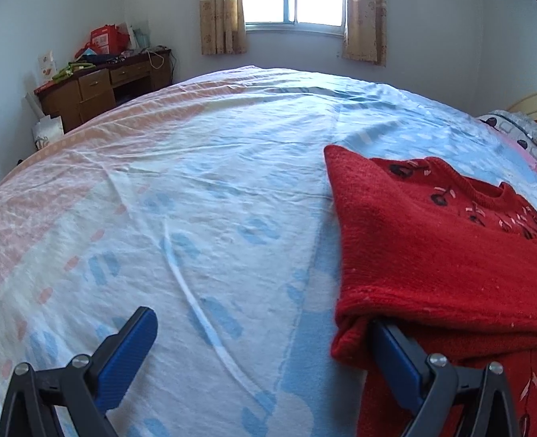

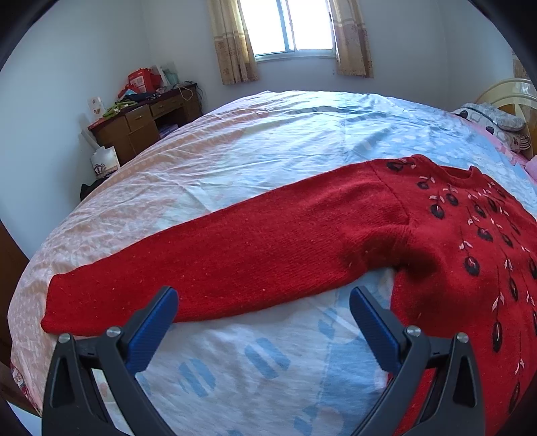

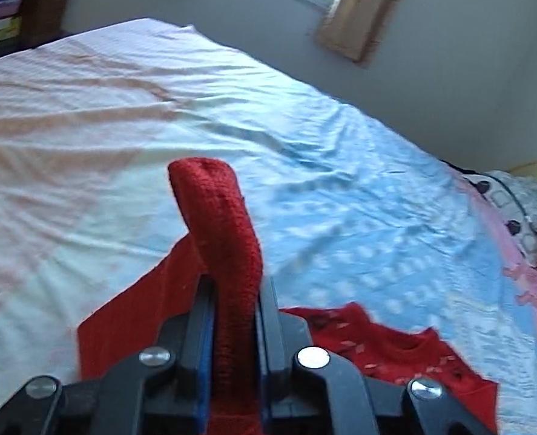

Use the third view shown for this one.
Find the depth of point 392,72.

200.7 cm, roughly.

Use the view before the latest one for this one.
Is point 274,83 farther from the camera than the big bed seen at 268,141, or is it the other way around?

Point 274,83 lies farther out.

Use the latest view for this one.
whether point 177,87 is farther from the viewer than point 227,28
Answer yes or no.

No.

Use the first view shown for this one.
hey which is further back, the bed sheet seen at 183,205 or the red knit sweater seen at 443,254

The more distant is the bed sheet.

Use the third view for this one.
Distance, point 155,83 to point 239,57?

Looks like 60.4 cm.

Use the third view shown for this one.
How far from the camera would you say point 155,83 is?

72.7 cm from the camera.

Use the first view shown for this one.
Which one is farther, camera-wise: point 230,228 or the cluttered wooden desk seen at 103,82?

My answer is the cluttered wooden desk seen at 103,82.

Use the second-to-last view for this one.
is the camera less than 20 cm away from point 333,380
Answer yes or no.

Yes.

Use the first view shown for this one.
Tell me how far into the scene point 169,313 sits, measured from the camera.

I'd estimate 11.4 cm.

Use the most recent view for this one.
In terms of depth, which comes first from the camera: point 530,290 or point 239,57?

The nearer one is point 530,290.

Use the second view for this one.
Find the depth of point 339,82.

Depth: 152.8 cm.

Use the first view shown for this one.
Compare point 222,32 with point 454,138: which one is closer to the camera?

Closer: point 454,138

